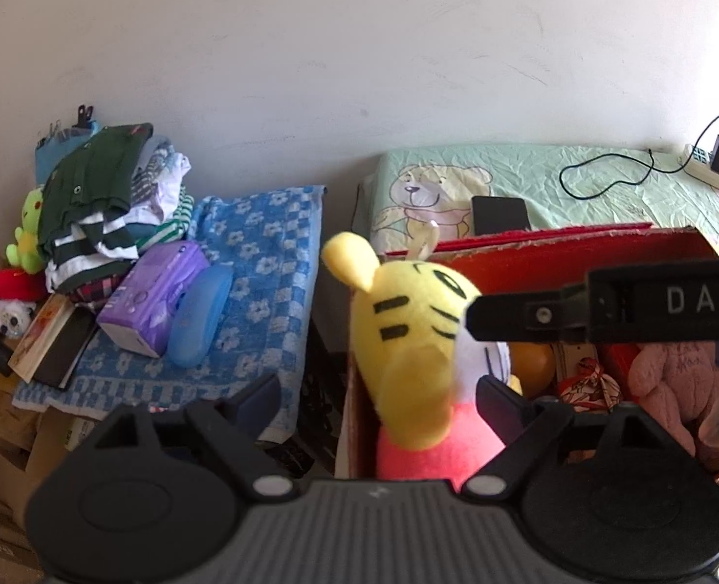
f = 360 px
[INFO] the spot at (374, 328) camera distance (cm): 16.2
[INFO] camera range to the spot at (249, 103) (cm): 54.3
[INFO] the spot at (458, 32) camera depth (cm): 43.0
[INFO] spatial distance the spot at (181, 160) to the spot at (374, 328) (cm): 54.6
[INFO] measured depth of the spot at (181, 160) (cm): 54.1
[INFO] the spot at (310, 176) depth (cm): 65.0
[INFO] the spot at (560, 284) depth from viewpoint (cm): 24.9
